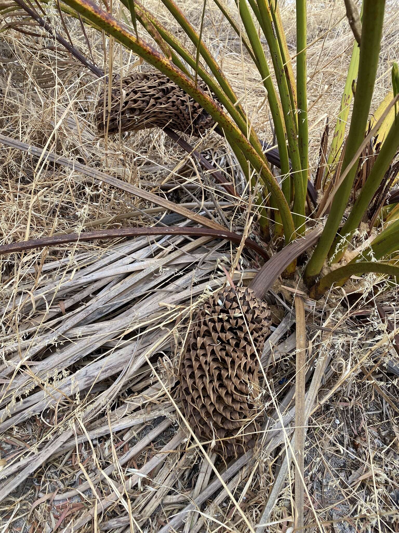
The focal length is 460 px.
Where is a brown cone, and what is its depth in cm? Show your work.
Location: (225, 370)
Edges: (218, 451), (231, 288)
Apparent size = √((231 − 218)² + (451 − 288)²) = 164 px
Real size ≈ 26.0 cm
Distance = focal length × real size ÷ apparent size = 460 × 26.0 ÷ 164 = 72.9 cm
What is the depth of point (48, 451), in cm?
80.2
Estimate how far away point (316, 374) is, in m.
0.82
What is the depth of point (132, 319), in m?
0.89
